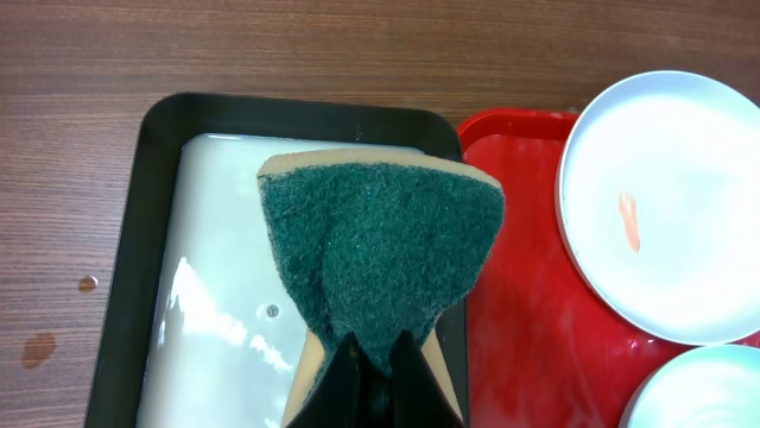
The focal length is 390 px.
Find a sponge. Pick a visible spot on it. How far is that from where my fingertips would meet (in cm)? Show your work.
Where the fingertips would meet: at (376, 351), depth ≈ 9.5 cm
Sponge: at (384, 218), depth ≈ 8.6 cm
Ahead = object depth − fingertip depth = 8.6 − 9.5 = -0.9 cm
Right of the fingertips ≈ 0.2 cm
Down from the fingertips ≈ -3.3 cm
Straight-line distance = √(ahead² + right² + down²) = √((-0.9)² + 0.2² + (-3.3)²) = 3.4 cm
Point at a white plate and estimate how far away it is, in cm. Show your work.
Position in the image: (660, 155)
Edge pixels: (658, 71), (658, 335)
Span in the image = 335 − 71 = 264 px
Actual span ≈ 18.3 cm
Distance = focal length × actual span / span in the image = 390 × 18.3 / 264 = 27.0 cm
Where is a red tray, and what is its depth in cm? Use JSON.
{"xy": [563, 360], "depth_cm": 25.0}
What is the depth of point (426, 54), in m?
0.30
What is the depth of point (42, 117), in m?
0.26
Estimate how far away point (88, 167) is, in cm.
25.0
